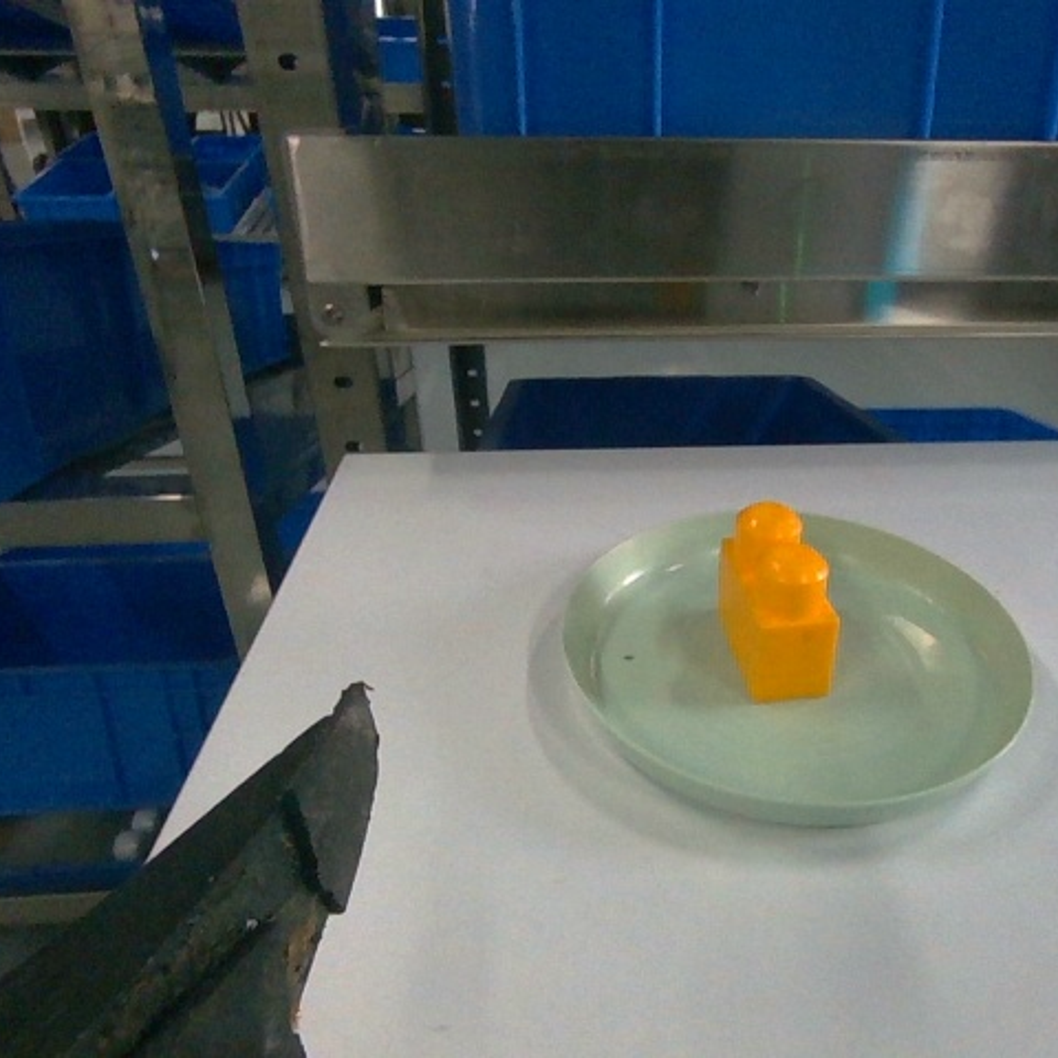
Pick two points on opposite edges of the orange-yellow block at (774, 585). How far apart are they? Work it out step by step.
Real size ≈ 7.7 cm
Edges: (766, 501), (787, 700)
Apparent size = √((787 − 766)² + (700 − 501)²) = 200 px
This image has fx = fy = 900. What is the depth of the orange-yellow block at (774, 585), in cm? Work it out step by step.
Depth = focal length × real size / apparent size = 900 × 7.7 / 200 = 34.6 cm
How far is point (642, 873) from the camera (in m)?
0.281
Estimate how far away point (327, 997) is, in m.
0.245
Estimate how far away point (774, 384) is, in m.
1.040
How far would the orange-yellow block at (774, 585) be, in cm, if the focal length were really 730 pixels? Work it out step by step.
Depth = focal length × real size / apparent size = 730 × 7.7 / 200 = 28.1 cm
